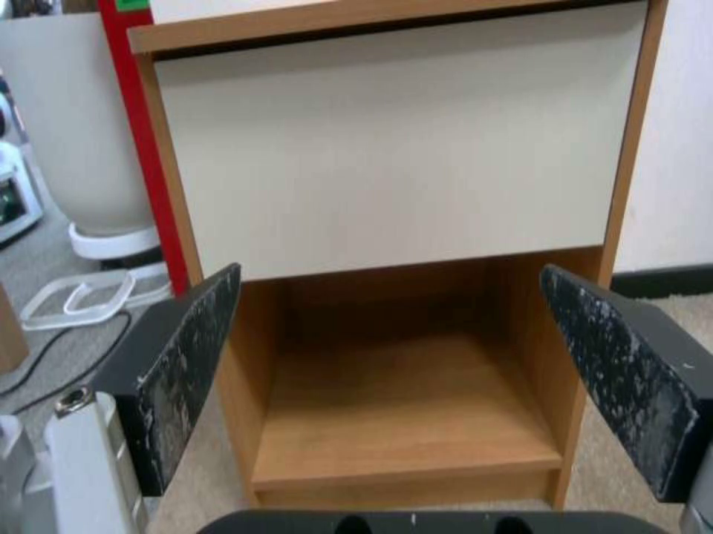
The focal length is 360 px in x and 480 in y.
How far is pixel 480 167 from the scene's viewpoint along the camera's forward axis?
0.292 meters

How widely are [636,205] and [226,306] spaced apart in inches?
30.93

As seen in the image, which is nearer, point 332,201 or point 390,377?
point 332,201

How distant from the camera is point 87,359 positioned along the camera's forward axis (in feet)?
2.417

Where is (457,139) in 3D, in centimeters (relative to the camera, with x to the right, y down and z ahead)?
(7.9, -7.5, 28.4)

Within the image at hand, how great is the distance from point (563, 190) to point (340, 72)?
0.196 m

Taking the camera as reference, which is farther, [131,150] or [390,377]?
[131,150]

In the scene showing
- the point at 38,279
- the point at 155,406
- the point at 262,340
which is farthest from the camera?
the point at 38,279

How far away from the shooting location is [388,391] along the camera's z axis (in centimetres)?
51.4

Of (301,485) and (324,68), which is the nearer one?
(324,68)

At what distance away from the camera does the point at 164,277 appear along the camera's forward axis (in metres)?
0.957

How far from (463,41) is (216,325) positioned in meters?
0.233

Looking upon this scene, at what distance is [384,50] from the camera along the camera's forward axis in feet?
0.851

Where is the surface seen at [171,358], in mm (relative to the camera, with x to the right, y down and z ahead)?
(-42, 15, 81)

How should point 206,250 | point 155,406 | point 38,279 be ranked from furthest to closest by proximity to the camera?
point 38,279 > point 206,250 > point 155,406

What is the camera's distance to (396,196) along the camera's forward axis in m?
0.301

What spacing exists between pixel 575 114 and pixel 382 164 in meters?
0.151

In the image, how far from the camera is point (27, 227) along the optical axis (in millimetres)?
1317

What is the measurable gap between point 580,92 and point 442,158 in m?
0.107

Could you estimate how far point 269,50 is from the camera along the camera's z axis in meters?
0.258

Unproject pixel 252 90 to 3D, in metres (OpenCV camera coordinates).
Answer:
(-0.077, -0.099, 0.269)

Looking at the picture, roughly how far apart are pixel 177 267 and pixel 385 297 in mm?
509

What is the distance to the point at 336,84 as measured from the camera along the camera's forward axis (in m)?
0.268
